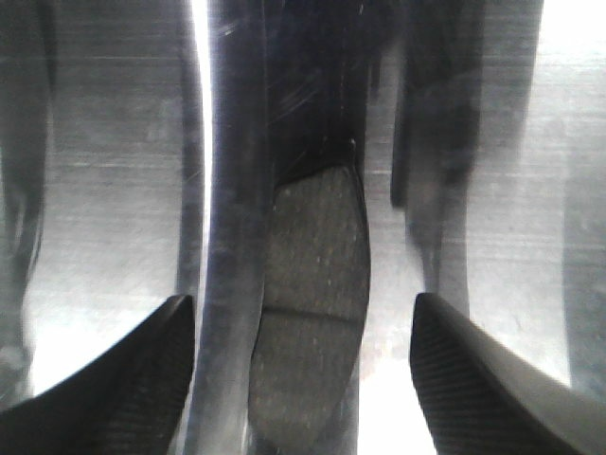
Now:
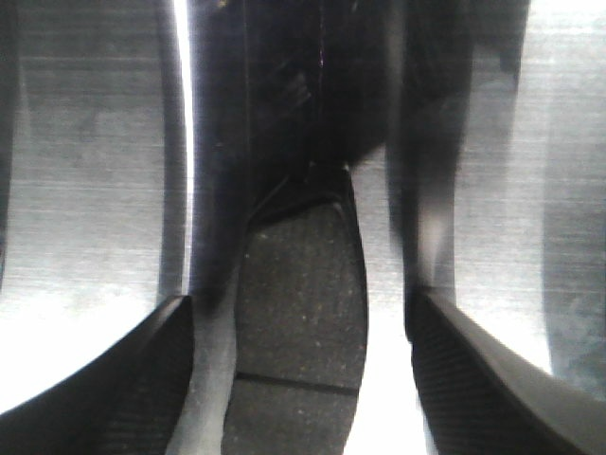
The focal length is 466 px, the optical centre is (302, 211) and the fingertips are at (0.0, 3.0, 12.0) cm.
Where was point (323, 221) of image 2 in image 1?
[334, 179]
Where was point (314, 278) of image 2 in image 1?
[327, 226]
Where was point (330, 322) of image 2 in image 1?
[339, 263]
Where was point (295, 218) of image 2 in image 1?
[312, 177]
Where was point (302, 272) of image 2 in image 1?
[317, 221]
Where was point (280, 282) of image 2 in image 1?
[300, 230]
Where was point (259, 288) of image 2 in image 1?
[284, 235]
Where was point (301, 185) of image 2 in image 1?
[317, 156]
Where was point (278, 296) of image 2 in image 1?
[298, 241]
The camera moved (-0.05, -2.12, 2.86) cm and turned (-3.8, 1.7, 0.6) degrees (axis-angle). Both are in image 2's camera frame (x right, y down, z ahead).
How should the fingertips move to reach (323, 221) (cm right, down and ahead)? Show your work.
In image 1: (334, 179)
Lens distortion: small
With the camera's turn undone = (334, 179) rotated by (3.8, -1.7, -0.6) degrees = (320, 148)
Shift in y = 148 - 221 = -73 px
Pixels from centre = 148 - 211 = -63 px
Depth = (focal length * move down - pixels from centre * move ahead) / shift = (466 * (-2.12) - (-63) * 2.86) / (-73) = (-987.92 - (-180.18)) / (-73) = -807.74 / (-73) = 11.1 cm
Right of the camera = (x - centre x) * depth / focal length = (323 - 302) * 11.1 / 466 = 0.5 cm
Down from the camera = (y - centre y) * depth / focal length = (221 - 211) * 11.1 / 466 = 0.2 cm
Offset = (right, down, depth) - fingertips = (0.5, 0.2, 11.1) - (0.0, 3.0, 12.0) = (0.5, -2.8, -0.9) cm
Between the fingers? no
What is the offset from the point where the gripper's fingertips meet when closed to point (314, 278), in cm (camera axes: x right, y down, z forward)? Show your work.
In image 1: (327, 226)
Lens distortion: small
With the camera's turn undone = (327, 226) rotated by (3.8, -1.7, -0.6) degrees = (313, 195)
Shift in y = 195 - 278 = -83 px
Pixels from centre = 195 - 211 = -16 px
Depth = (focal length * move down - pixels from centre * move ahead) / shift = (466 * (-2.12) - (-16) * 2.86) / (-83) = (-987.92 - (-45.76)) / (-83) = -942.16 / (-83) = 11.4 cm
Right of the camera = (x - centre x) * depth / focal length = (314 - 302) * 11.4 / 466 = 0.3 cm
Down from the camera = (y - centre y) * depth / focal length = (278 - 211) * 11.4 / 466 = 1.6 cm
Offset = (right, down, depth) - fingertips = (0.3, 1.6, 11.4) - (0.0, 3.0, 12.0) = (0.3, -1.4, -0.6) cm
Between the fingers? maybe
